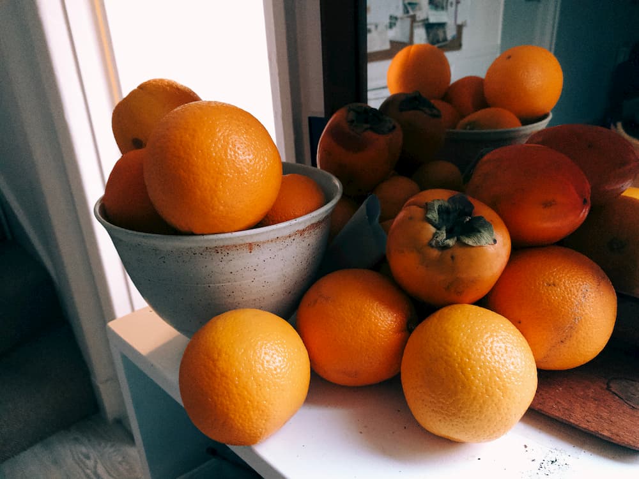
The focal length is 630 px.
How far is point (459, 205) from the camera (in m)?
0.39
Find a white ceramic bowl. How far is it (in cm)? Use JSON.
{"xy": [228, 264], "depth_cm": 39.9}
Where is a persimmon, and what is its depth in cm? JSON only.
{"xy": [447, 248], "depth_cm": 37.4}
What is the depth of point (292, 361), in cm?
37.6
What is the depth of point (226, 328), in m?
0.37
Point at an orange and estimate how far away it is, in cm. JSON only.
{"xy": [244, 376], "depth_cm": 35.6}
